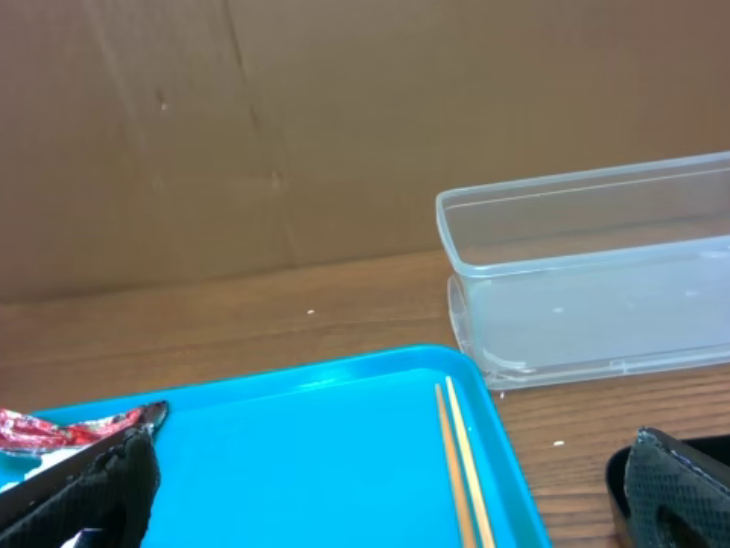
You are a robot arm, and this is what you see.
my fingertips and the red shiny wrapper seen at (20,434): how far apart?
about 0.397 m
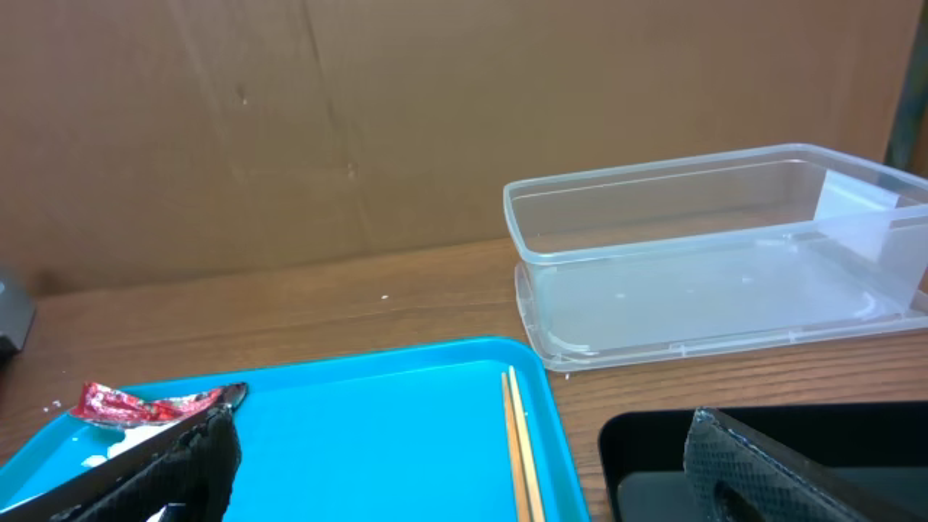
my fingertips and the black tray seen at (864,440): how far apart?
about 0.283 m
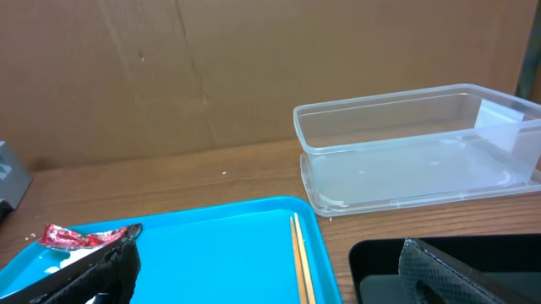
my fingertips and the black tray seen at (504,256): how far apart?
about 0.283 m
